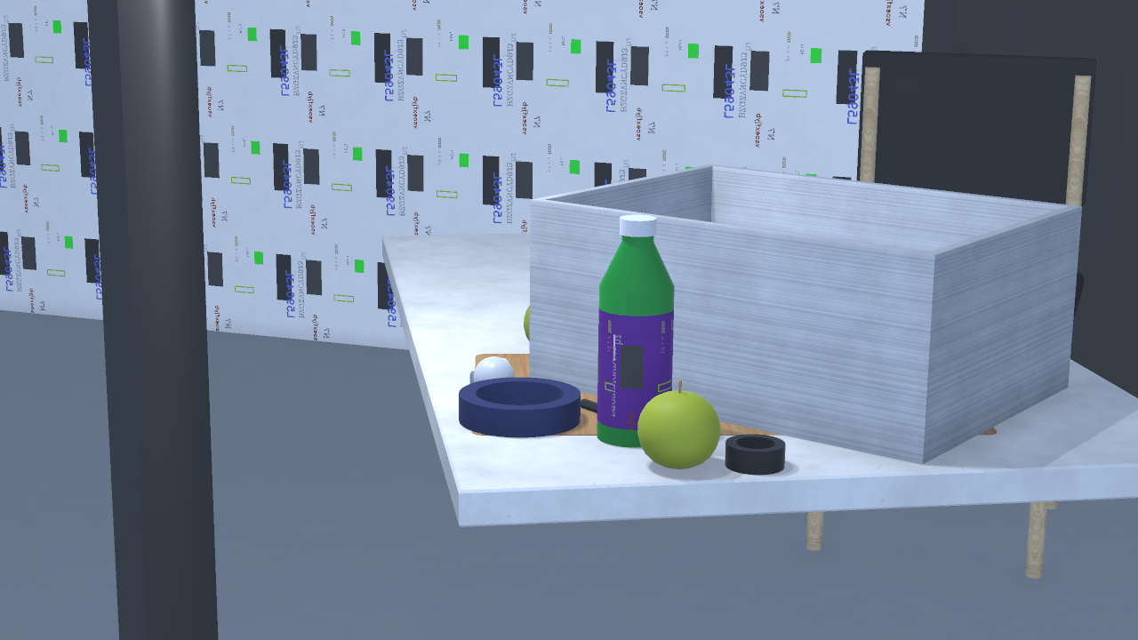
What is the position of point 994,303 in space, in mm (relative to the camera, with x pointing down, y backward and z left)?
(-14, -1484, -355)

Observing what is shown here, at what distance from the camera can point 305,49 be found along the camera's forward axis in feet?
14.576

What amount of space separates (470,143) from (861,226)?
2.686 m

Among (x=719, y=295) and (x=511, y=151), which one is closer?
(x=719, y=295)

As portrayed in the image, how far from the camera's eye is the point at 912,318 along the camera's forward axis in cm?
139.9

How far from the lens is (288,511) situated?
332.2 cm

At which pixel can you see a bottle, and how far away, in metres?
(633,332), 1.429 metres

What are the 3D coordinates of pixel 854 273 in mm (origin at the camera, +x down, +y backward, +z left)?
(-37, -1423, -229)

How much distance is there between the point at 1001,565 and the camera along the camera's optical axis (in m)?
3.088

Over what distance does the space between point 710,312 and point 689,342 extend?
0.036 meters

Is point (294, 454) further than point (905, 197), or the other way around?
point (294, 454)

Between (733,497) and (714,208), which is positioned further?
(714,208)

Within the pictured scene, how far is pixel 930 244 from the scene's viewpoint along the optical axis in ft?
5.574

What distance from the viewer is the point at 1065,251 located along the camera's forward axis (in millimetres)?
1595

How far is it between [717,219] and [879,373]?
0.451 m

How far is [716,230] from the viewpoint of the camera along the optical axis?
1496 mm

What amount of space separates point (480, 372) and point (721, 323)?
0.223 metres

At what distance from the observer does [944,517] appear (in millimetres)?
3328
